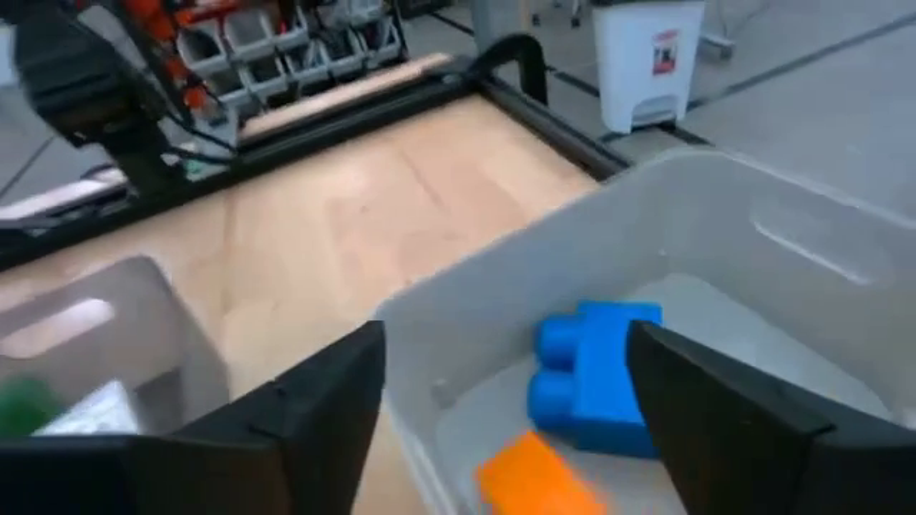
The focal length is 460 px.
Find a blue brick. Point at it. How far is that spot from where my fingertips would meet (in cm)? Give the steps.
Where the fingertips would meet: at (505, 338), depth ≈ 10.9 cm
Blue brick: at (583, 406), depth ≈ 19.0 cm
Forward = object depth - fingertip depth = 19.0 - 10.9 = 8.1 cm
Right of the fingertips ≈ 4.0 cm
Down from the fingertips ≈ 4.2 cm
Straight-line distance = √(forward² + right² + down²) = √(8.1² + 4.0² + 4.2²) = 10.0 cm
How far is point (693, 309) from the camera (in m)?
0.252
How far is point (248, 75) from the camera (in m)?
1.840
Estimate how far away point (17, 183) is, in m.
2.701
